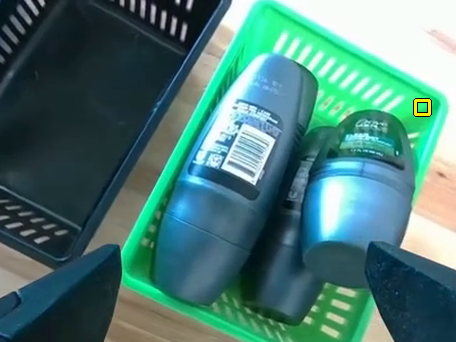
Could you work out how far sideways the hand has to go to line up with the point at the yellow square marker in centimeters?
right: 9.8 centimeters
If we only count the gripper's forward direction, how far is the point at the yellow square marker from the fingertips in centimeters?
10.5 centimeters
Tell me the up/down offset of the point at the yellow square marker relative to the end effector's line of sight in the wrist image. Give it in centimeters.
up: 3.5 centimeters
